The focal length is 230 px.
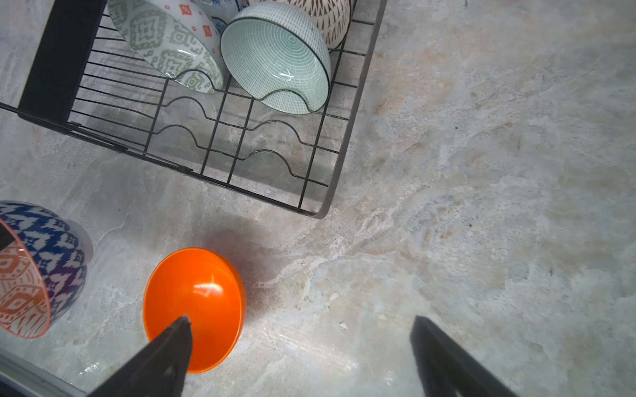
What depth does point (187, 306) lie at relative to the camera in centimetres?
26.1

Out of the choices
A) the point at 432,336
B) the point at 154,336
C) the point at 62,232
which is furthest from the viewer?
the point at 154,336

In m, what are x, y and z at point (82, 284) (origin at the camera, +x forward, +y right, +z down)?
(0.197, -0.213, 0.073)

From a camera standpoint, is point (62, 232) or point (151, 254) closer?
point (62, 232)

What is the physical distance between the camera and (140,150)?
1.037 ft

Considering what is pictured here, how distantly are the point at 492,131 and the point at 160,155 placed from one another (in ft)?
1.332

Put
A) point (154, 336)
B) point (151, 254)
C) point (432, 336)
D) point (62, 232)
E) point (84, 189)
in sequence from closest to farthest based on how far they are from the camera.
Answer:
point (432, 336)
point (62, 232)
point (154, 336)
point (151, 254)
point (84, 189)

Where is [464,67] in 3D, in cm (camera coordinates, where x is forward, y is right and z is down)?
(26.9, 16.2, -13.6)

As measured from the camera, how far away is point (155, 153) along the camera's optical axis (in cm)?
31.3

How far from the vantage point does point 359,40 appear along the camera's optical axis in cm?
28.6

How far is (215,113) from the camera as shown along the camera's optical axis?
305 millimetres

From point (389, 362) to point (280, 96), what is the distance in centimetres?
30.0

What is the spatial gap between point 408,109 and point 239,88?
0.213m

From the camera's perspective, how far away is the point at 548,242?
0.798 ft

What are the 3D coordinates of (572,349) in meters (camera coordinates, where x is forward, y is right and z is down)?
(0.233, 0.233, 0.129)

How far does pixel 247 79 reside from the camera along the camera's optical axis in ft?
0.853

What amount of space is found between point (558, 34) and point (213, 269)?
1.416ft

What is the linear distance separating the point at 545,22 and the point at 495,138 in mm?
126

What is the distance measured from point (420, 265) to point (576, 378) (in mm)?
155

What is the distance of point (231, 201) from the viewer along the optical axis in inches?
11.48

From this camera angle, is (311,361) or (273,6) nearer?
(273,6)

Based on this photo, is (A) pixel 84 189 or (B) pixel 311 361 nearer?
(B) pixel 311 361

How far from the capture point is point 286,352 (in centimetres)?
26.5
